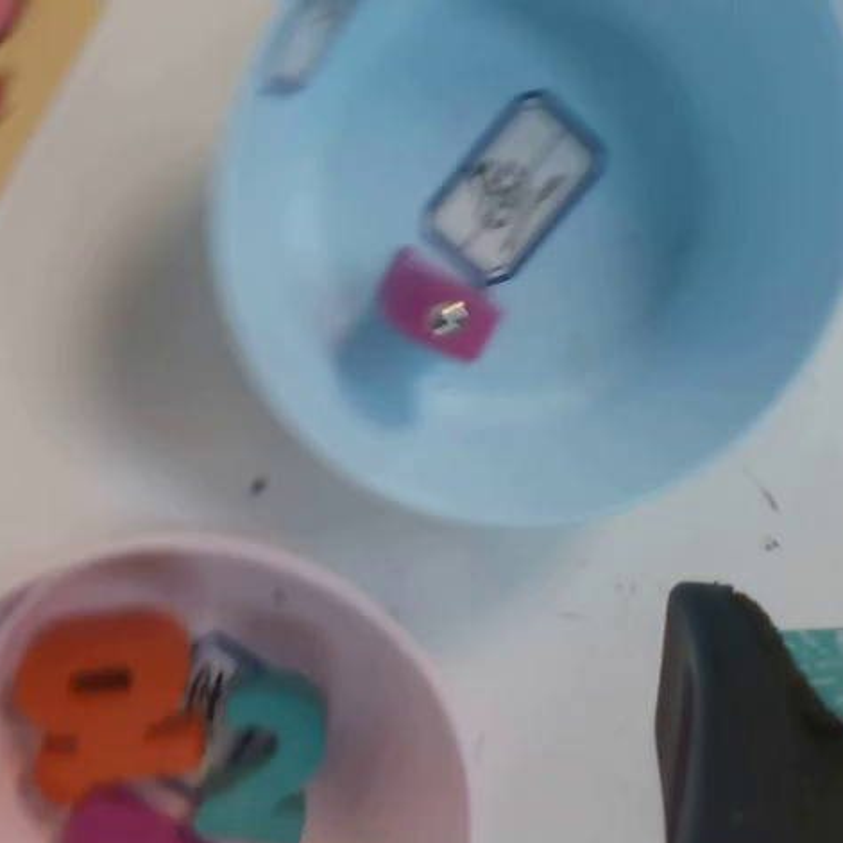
Width-wise, the pink block at (425, 296) comes in at 15 mm.
The image puts the pink block at (425, 296) at a depth of 225 mm.
The span of the pink block at (425, 296) along its longest direction is 25 mm.
The distance of the pink block at (425, 296) from the bowl at (639, 170) is about 59 mm.
The range from the camera to the bowl at (639, 170) is 243 mm.
